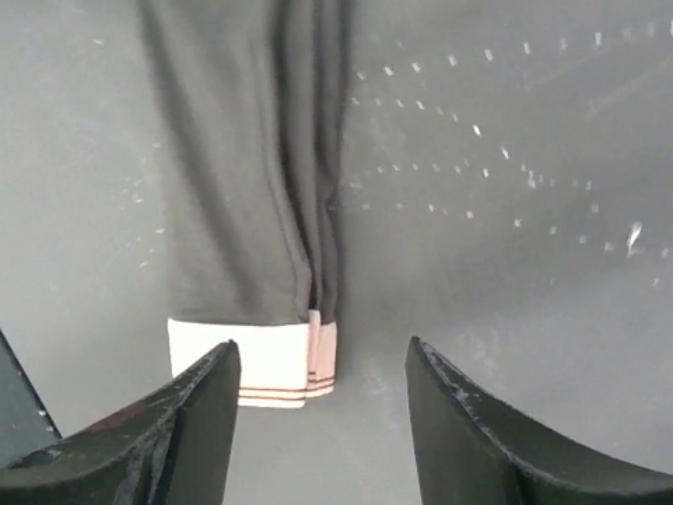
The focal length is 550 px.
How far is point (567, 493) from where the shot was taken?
0.051 metres

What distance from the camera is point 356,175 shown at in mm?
252

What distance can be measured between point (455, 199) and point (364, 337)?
0.255 feet

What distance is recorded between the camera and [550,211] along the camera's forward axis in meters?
0.239

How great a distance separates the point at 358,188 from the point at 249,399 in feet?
0.353

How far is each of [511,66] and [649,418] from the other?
170 millimetres

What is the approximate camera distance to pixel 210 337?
0.248 m

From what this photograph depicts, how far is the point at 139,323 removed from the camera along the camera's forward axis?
282 mm

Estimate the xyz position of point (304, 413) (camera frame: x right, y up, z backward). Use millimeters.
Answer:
(-16, -82, -274)

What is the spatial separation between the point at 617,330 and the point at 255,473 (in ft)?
0.631

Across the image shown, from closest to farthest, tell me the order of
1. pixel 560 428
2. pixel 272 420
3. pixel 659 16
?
pixel 659 16 → pixel 560 428 → pixel 272 420

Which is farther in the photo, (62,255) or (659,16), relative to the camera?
(62,255)

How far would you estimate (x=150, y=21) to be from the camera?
257mm

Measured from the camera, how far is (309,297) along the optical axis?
25.2 centimetres

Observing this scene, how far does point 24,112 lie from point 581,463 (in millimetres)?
295

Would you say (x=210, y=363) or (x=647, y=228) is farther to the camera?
(x=647, y=228)

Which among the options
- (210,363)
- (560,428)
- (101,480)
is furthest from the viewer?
(560,428)

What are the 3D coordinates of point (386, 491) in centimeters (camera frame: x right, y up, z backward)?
(2.6, -12.2, -27.3)

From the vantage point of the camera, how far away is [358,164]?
9.87 inches

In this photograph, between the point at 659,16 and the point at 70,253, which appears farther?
the point at 70,253

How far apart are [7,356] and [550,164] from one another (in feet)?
0.971

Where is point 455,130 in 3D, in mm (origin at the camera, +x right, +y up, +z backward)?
(52, 53, -241)

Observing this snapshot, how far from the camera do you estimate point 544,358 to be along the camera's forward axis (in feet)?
0.817
